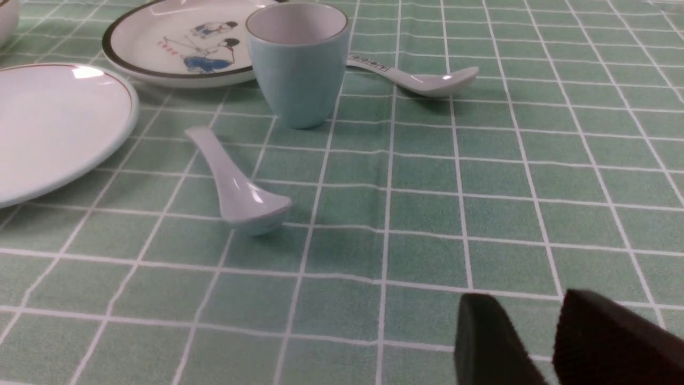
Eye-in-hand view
Prompt: What depth does the camera see point (125,228) at (centimeters)?
Response: Roughly 30.7 centimeters

Prompt: Depth estimate for point (655,147), please. (in centimeters)
Response: Roughly 37.0 centimeters

Prompt: Determine whether point (192,94) or point (403,233) is closer to the camera.
Response: Point (403,233)

